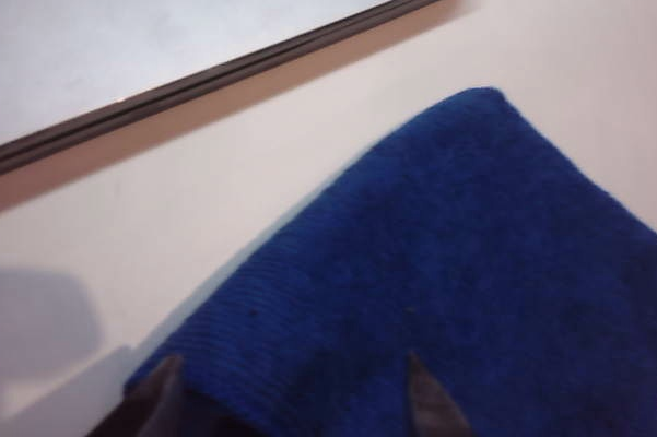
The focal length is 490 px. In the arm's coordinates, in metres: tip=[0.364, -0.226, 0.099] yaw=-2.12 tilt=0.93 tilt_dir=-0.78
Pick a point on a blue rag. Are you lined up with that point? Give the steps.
Blue rag: at (465, 248)
Spot straight below the gripper: (265, 374)
Offset right in the image ~ 0.070 m
Offset up in the image ~ 0.043 m
Image right, in the arm's axes = (cos(yaw), sin(yaw)) = (cos(-2.12), sin(-2.12)) = (-0.522, -0.853)
Image up, in the arm's axes = (-sin(yaw), cos(yaw)) = (0.853, -0.522)
Move = offset right * image right + offset up * image up = 0.070 * (-0.522, -0.853) + 0.043 * (0.853, -0.522) = (0.000, -0.082) m
Target = tip + move = (0.364, -0.226) + (0.000, -0.082) = (0.364, -0.308) m
Distance to move = sqrt(0.000**2 + (-0.082)**2) = 0.082 m
Lined up (within 0.02 m)? 0.082 >= 0.02, so no
